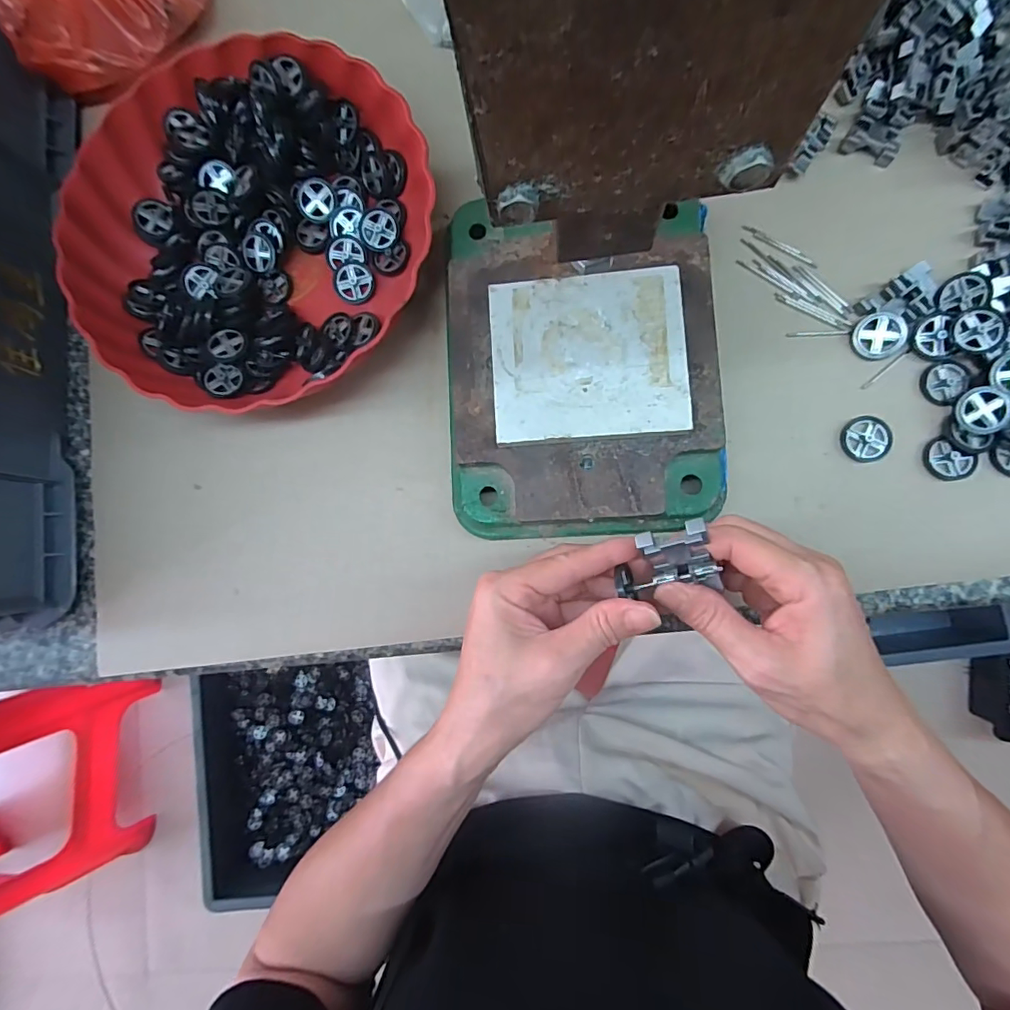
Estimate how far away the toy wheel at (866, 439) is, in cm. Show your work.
Endpoints: (838, 439), (893, 439)
Physical size ≈ 3.3 cm
Size in the image = 893 - 838 = 55 px
Focal length ≈ 500 px
Distance = focal length · physical size / size in the image = 500 · 3.3 / 55 = 30.0 cm
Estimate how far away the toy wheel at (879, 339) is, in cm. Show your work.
Endpoints: (849, 335), (909, 335)
Physical size ≈ 3.7 cm
Size in the image = 909 - 849 = 60 px
Distance = focal length · physical size / size in the image = 500 · 3.7 / 60 = 30.8 cm
